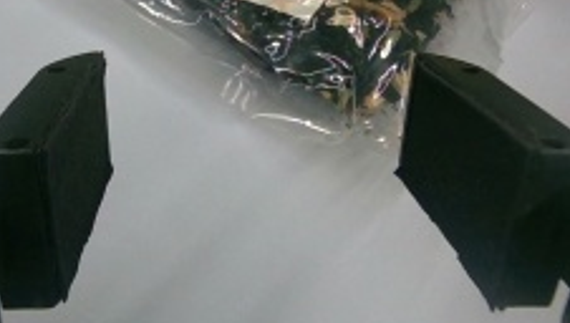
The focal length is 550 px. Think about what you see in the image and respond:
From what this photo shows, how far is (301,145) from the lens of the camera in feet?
0.746

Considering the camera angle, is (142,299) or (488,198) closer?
(488,198)

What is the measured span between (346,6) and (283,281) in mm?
122

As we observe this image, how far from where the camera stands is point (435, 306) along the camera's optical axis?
20.8cm

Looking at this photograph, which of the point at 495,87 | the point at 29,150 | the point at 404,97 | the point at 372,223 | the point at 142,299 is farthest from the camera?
the point at 404,97

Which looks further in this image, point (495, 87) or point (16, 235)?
point (495, 87)

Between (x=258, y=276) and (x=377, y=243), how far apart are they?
0.050 metres

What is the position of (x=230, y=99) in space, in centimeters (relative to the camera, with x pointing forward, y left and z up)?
(22.8, 2.3, 2.6)

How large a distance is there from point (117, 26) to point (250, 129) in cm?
7.2

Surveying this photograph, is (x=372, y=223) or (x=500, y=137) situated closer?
(x=500, y=137)

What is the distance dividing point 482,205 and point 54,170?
2.59 inches

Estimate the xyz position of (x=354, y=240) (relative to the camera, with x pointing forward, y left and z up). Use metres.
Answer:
(0.211, -0.025, -0.029)

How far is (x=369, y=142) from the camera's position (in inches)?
9.41

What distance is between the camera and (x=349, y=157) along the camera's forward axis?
0.231 meters

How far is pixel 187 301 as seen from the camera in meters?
0.180

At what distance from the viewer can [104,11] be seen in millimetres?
224

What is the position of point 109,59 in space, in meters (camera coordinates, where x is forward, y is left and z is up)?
(0.221, 0.073, 0.043)

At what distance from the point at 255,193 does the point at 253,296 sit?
0.040 m

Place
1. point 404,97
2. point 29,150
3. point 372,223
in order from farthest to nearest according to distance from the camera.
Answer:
1. point 404,97
2. point 372,223
3. point 29,150

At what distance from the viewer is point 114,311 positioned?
170mm

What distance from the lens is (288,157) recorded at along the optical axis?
222 mm

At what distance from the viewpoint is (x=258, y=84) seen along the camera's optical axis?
8.76 inches

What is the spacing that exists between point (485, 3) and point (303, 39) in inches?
5.10
